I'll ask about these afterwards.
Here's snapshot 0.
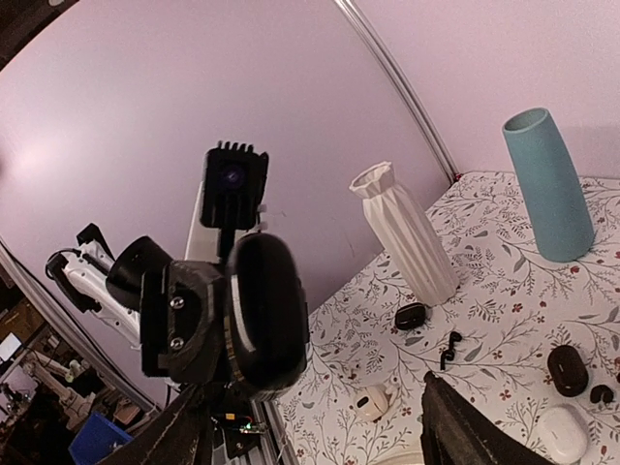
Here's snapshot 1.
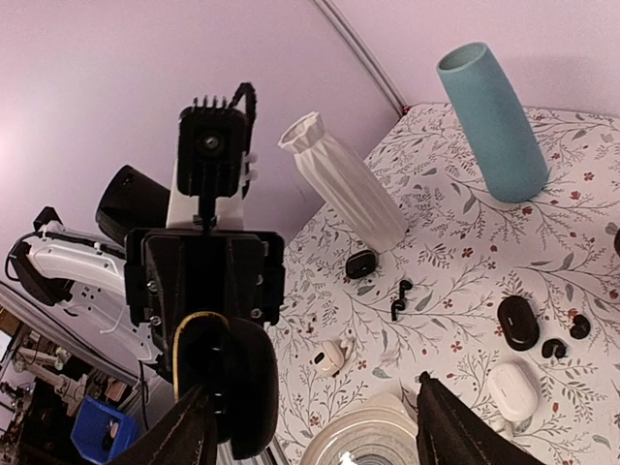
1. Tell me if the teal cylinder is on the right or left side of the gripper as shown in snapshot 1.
right
